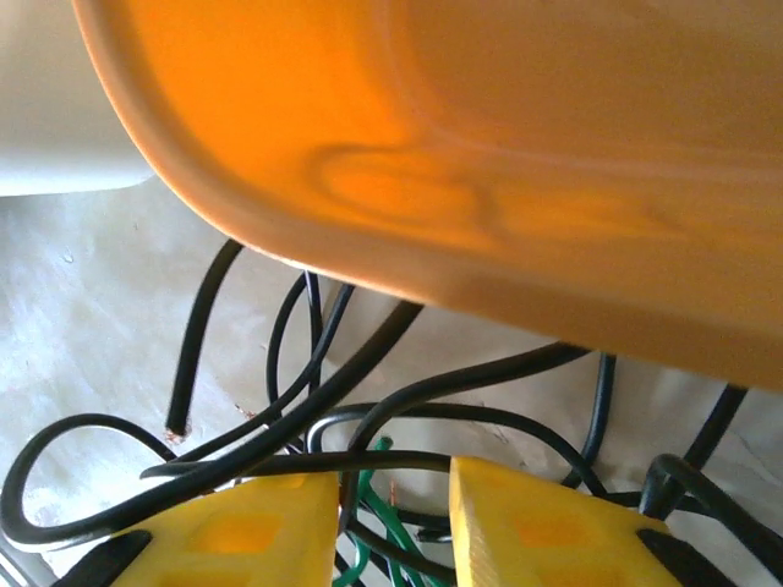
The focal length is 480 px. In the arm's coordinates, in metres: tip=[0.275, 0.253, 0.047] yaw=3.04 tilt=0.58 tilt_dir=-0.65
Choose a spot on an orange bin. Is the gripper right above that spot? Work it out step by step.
Orange bin: at (553, 168)
Spot straight below the gripper: (454, 422)
Error right in the picture ≈ 0.021 m
Error up in the picture ≈ 0.061 m
Picture right, in the arm's axes = (cos(yaw), sin(yaw)) = (cos(3.04), sin(3.04)) = (-0.995, 0.101)
Picture up, in the arm's axes = (-sin(yaw), cos(yaw)) = (-0.101, -0.995)
Move = error right * picture right + error up * picture up = 0.021 * (-0.995, 0.101) + 0.061 * (-0.101, -0.995) = (-0.027, -0.059) m
New position = tip + move = (0.275, 0.253) + (-0.027, -0.059) = (0.248, 0.194) m
Distance to move = sqrt((-0.027)^2 + (-0.059)^2) = 0.065 m
Lined up (within 0.02 m)? 0.065 >= 0.02, so no
